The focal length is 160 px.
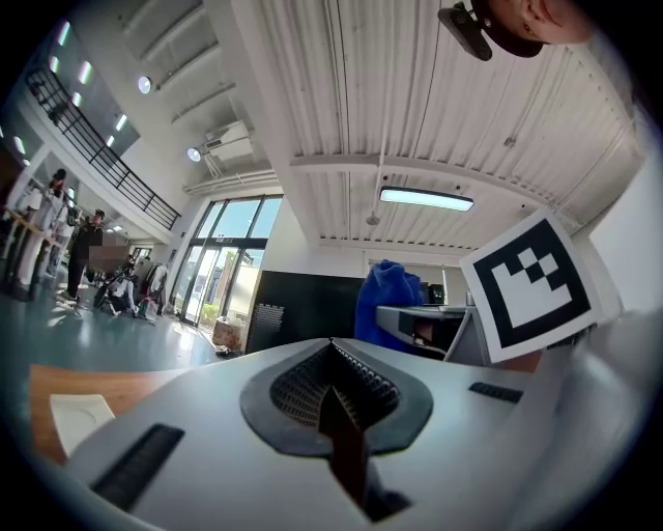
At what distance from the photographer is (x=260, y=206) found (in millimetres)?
4750

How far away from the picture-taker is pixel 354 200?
2.345 meters

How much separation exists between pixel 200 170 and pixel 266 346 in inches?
304.00

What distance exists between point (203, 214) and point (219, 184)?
1.348 m

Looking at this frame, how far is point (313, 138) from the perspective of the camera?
1489 mm

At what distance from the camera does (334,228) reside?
10.242ft

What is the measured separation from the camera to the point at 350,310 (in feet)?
0.915

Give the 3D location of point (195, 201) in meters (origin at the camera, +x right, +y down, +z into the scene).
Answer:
(-5.527, -2.517, 5.035)

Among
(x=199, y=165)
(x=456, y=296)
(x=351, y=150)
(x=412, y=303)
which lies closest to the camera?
(x=412, y=303)

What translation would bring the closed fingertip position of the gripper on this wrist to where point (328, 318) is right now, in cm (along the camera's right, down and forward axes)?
(-1.0, 4.9, 16.8)

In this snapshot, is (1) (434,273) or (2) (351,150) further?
(1) (434,273)

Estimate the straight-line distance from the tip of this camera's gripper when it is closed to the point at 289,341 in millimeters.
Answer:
202

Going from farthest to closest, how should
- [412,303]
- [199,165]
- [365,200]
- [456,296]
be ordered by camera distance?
[199,165] > [456,296] > [365,200] > [412,303]

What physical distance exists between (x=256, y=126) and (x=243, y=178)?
4359 mm

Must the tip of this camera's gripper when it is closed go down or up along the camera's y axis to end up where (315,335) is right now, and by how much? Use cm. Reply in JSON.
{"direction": "down", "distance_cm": 7.8}

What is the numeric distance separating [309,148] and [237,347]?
3684mm

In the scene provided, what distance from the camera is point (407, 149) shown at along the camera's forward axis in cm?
143.9

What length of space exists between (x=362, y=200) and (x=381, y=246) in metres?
1.369

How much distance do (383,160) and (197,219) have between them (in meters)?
6.511

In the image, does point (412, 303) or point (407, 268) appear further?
point (407, 268)

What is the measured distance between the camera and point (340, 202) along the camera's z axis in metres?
2.429

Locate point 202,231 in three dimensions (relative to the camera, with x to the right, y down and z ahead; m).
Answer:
(-4.642, -1.137, 4.750)

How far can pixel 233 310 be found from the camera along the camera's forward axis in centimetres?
358.6

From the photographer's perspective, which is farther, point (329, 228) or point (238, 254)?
point (238, 254)

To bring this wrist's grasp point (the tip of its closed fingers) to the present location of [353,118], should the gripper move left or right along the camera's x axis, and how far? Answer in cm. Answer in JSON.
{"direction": "right", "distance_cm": 22.9}

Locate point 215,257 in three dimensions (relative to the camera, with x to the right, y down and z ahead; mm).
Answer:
(-3510, -162, 4222)

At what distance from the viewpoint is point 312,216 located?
2.653 metres
